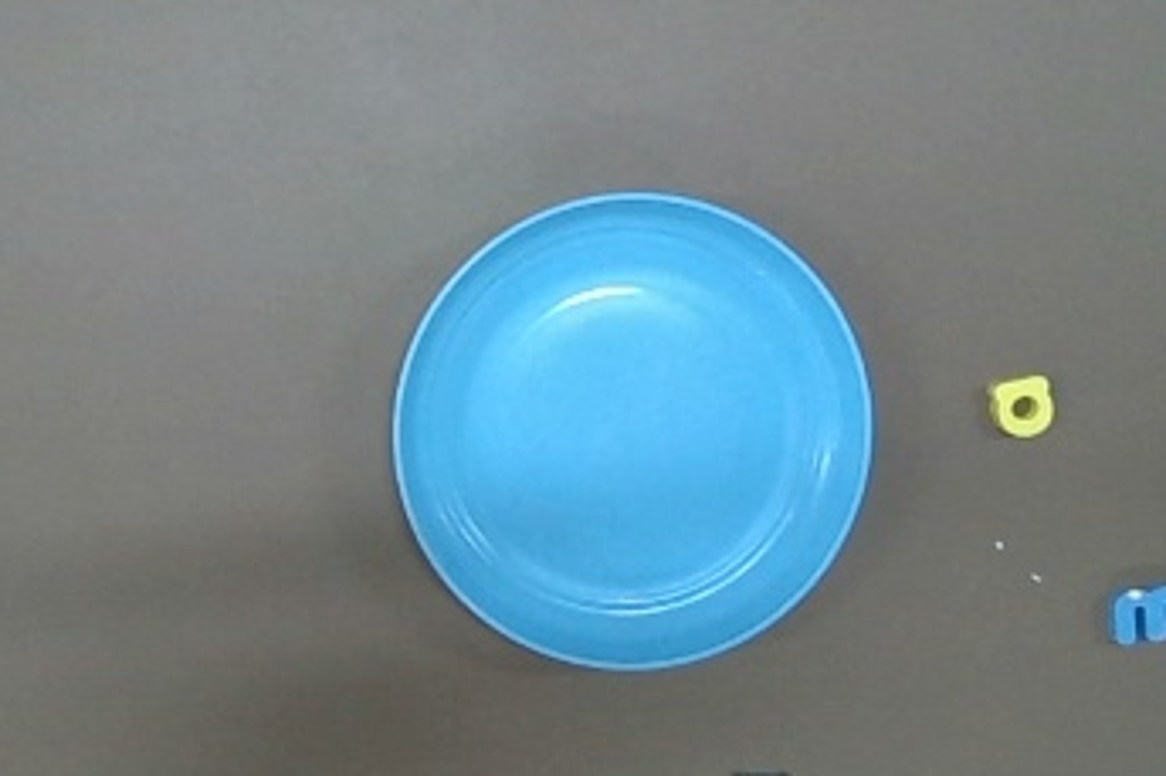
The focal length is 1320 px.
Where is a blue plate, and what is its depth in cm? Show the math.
Location: (632, 408)
Edges: (394, 432), (869, 432)
Apparent size = 869 - 394 = 475 px
Physical size ≈ 19.7 cm
Depth = focal length × physical size / apparent size = 1320 × 19.7 / 475 = 54.7 cm
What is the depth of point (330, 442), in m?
0.56
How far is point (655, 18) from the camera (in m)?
0.56
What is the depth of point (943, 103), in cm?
56.1
